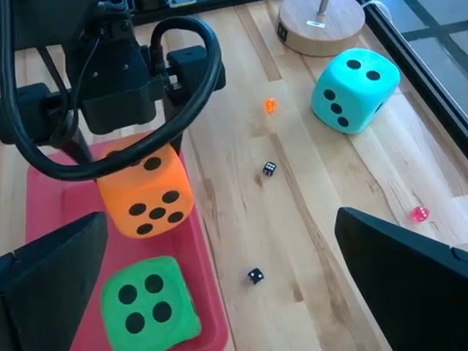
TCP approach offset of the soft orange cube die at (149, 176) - 11.9 centimetres
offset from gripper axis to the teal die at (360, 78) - 19.0 centimetres to the right / 3.0 centimetres up
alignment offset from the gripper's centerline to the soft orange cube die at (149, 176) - 4.6 centimetres to the left / 2.7 centimetres down
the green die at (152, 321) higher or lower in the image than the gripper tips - lower
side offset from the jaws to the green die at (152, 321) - 5.1 centimetres to the left
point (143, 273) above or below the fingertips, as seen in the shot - below
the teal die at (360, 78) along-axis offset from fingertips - 31.5 centimetres
